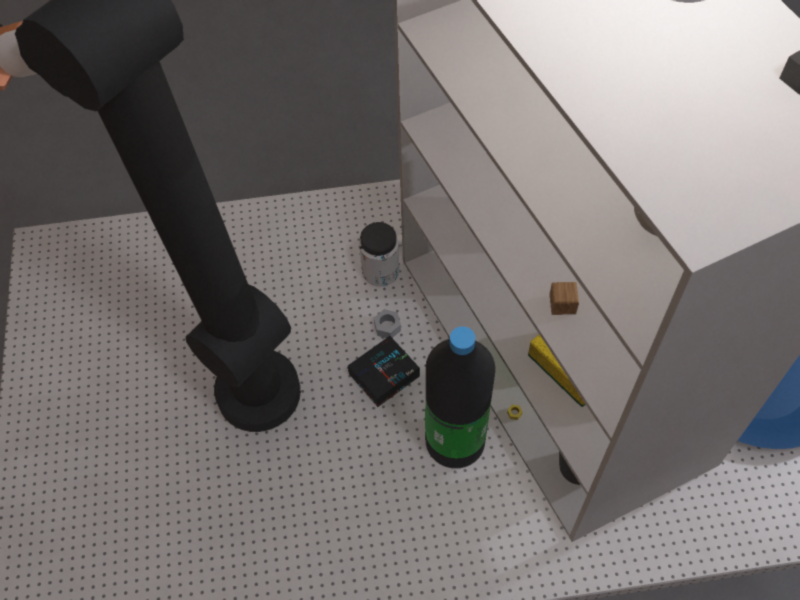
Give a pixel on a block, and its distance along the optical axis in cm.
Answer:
(564, 298), 107.0 cm

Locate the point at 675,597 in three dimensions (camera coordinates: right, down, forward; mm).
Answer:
(599, 647, 2054)

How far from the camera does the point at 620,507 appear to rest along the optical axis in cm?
127.0

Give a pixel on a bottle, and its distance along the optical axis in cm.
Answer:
[458, 399], 116.4 cm

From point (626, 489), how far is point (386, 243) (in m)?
0.511

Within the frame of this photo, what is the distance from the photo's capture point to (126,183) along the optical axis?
268.2cm

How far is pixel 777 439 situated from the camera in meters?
1.356

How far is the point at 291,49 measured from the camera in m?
2.944

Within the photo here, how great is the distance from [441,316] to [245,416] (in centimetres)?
34.2

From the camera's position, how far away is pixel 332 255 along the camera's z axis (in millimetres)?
1560

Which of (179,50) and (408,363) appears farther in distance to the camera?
(179,50)

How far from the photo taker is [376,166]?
269.4 centimetres

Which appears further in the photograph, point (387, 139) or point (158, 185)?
point (387, 139)

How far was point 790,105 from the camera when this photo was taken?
803 millimetres

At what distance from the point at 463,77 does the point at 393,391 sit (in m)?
0.529

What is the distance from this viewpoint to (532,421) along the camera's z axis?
1389 mm

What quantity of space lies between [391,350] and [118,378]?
0.422 m

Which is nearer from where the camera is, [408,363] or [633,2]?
[633,2]

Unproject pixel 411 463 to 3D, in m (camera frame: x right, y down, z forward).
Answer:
(0.017, 0.237, 1.368)
